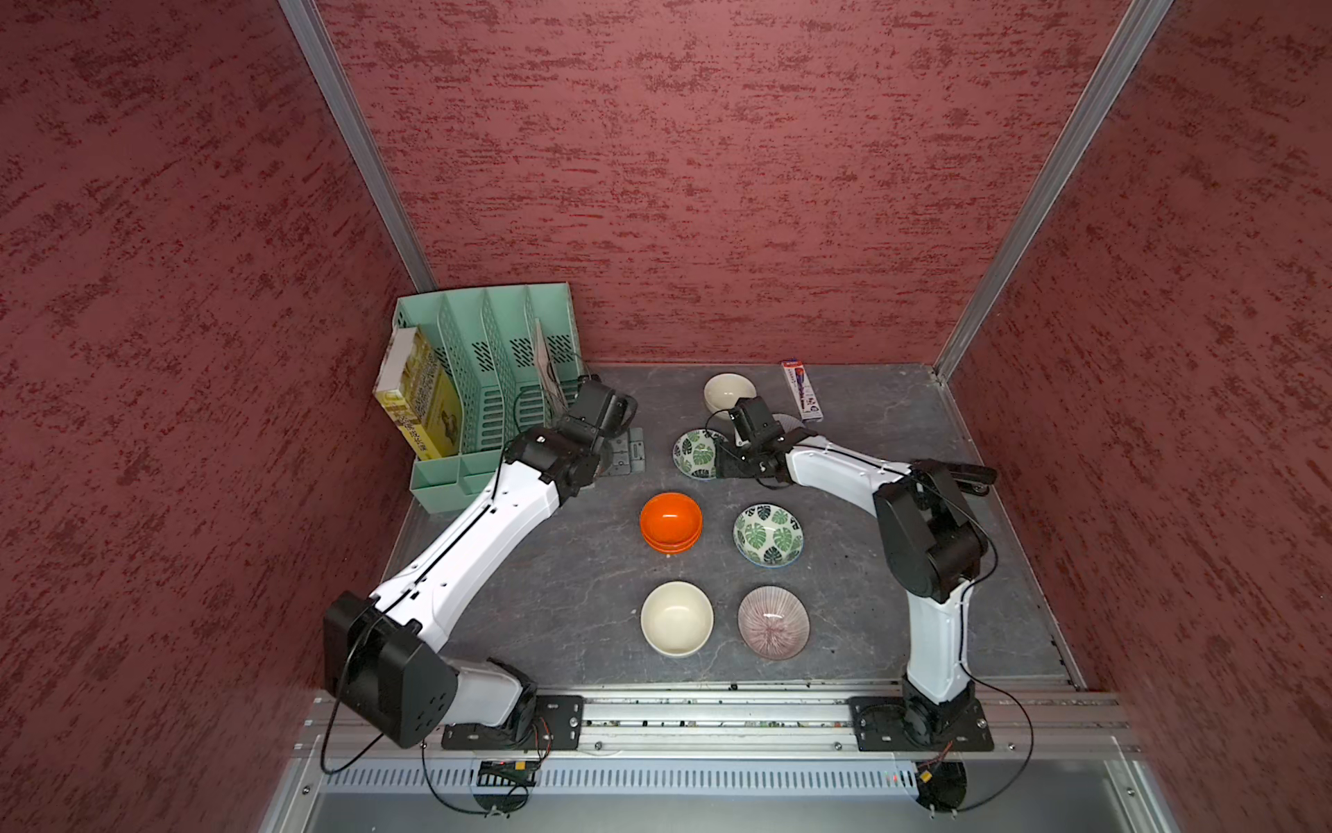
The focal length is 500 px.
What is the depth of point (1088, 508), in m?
0.831
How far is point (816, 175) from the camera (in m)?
0.905
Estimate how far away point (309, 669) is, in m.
0.763
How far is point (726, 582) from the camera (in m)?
0.900
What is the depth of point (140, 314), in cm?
52.1
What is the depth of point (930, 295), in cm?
111.2
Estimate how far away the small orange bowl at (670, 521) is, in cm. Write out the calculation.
Edges: (639, 521), (701, 521)
Physical size ≈ 11.2 cm
Size in the image = 701 - 639 = 62 px
Distance from the camera = focal length × physical size / size in the image = 500 × 11.2 / 62 = 90.3 cm
